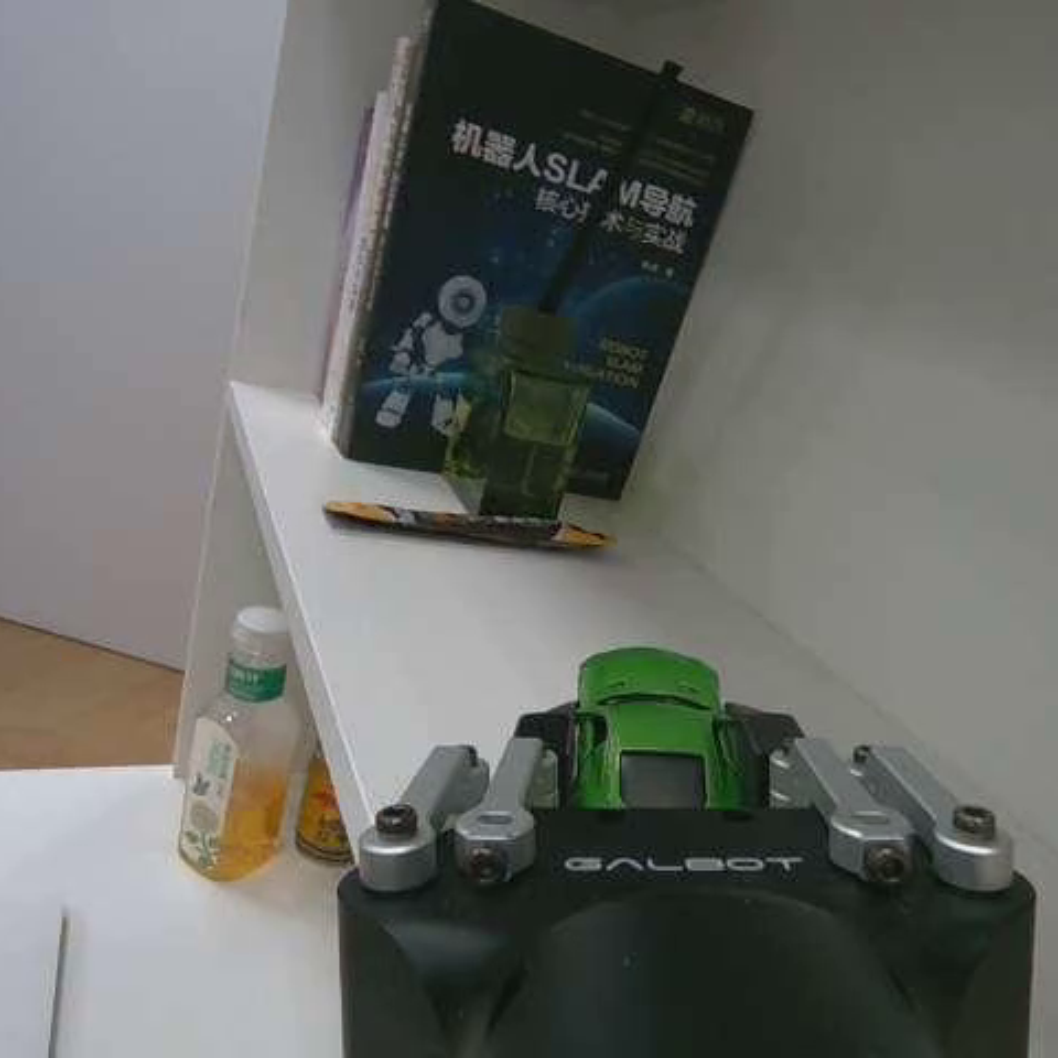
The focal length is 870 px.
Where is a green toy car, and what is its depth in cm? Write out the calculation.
Position in the image: (653, 728)
Edge pixels: (576, 728), (732, 728)
Apparent span = 732 - 576 = 156 px
Actual span ≈ 3.6 cm
Distance = focal length * actual span / apparent span = 870 * 3.6 / 156 = 20.1 cm
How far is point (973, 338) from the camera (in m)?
0.362
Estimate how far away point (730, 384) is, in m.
0.506
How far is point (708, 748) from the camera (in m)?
0.193
